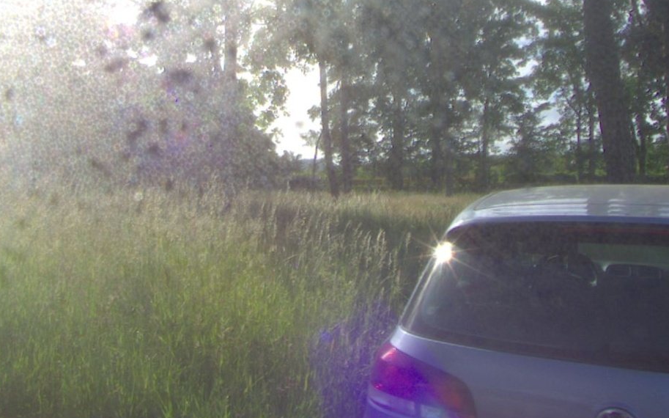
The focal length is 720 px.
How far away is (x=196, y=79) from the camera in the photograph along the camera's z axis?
20297 mm

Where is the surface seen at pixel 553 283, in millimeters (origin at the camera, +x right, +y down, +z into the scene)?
(724, 239, 2552)

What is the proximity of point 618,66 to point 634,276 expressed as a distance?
1057cm

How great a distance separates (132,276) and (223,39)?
18080 mm

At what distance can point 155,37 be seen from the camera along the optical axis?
19.6m

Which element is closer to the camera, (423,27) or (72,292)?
(72,292)

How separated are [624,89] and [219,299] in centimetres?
900

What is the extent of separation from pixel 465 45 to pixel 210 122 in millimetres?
26861

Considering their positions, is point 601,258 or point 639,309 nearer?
point 601,258

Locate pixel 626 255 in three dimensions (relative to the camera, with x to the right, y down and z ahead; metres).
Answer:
(0.86, 0.13, 2.29)

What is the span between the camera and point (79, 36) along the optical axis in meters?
20.2

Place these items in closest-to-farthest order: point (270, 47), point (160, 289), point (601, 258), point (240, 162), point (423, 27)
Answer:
point (601, 258) → point (160, 289) → point (423, 27) → point (270, 47) → point (240, 162)

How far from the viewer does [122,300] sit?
16.5 feet

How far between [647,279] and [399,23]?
6.83 metres

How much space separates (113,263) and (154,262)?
0.61 meters

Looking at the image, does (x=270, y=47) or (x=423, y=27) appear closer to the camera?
(x=423, y=27)

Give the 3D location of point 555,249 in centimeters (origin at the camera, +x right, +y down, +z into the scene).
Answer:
(68, 12, 236)

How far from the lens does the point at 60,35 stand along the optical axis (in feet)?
65.7

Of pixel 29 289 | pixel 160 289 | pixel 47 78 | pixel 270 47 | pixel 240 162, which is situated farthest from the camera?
pixel 47 78

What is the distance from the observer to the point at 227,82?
20.8 meters

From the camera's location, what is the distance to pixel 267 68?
21.8m

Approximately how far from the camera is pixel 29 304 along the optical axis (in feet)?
15.7

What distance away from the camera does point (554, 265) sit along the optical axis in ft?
8.04
